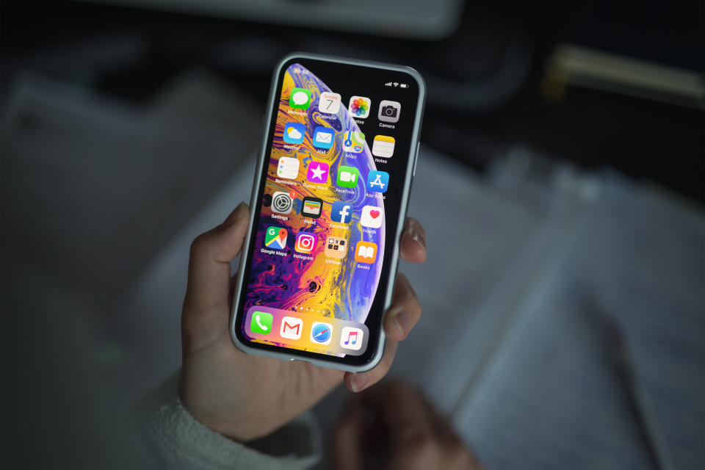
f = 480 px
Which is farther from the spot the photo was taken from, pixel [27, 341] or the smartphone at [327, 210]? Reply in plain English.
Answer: I think the smartphone at [327, 210].
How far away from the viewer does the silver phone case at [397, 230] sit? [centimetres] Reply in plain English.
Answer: 22.2 cm from the camera.
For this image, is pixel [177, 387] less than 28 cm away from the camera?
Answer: Yes.
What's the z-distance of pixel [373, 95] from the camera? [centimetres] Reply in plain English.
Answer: That's 22.9 cm.
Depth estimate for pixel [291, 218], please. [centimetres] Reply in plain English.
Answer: Approximately 23.0 cm.
